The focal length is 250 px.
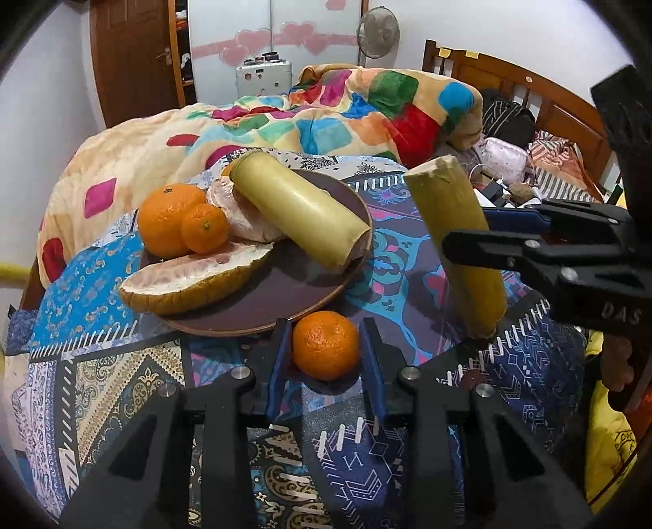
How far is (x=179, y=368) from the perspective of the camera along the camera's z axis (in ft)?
0.421

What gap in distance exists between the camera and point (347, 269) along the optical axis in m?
0.158

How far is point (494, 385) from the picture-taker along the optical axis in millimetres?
118

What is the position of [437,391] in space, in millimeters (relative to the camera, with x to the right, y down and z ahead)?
(35, 41, 66)

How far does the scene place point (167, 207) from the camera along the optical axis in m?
0.153

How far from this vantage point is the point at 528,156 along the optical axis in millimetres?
608

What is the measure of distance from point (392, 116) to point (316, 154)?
269 millimetres

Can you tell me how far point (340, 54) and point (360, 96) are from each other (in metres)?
1.531

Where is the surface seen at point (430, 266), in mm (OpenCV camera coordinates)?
(82, 3, 188)

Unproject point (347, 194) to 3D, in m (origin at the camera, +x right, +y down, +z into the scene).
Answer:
(0.018, -0.061, 0.218)

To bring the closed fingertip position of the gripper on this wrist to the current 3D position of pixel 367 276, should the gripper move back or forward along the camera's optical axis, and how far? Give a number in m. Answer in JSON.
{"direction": "forward", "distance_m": 0.050}

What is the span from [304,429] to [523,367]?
149 millimetres

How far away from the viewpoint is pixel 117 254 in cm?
19.4

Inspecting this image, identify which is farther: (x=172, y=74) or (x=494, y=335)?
(x=172, y=74)

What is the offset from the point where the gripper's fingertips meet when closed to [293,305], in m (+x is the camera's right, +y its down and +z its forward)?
(-0.019, -0.010, 0.013)

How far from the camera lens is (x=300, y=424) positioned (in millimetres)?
111

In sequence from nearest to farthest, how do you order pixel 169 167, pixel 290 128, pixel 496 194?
pixel 169 167
pixel 290 128
pixel 496 194

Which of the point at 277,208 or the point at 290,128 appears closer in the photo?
the point at 277,208

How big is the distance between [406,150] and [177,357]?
1.873 ft

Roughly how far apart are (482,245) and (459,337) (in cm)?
7.3

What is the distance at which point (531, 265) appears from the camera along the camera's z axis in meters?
0.077

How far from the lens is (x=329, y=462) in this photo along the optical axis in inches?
3.77

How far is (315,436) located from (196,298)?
0.102 meters

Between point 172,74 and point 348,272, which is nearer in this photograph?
point 348,272

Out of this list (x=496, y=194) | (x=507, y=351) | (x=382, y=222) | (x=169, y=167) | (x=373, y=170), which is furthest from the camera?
(x=496, y=194)

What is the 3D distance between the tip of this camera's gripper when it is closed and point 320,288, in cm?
2.8

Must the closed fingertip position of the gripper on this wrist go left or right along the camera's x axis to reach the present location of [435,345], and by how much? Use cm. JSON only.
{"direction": "right", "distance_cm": 6.9}
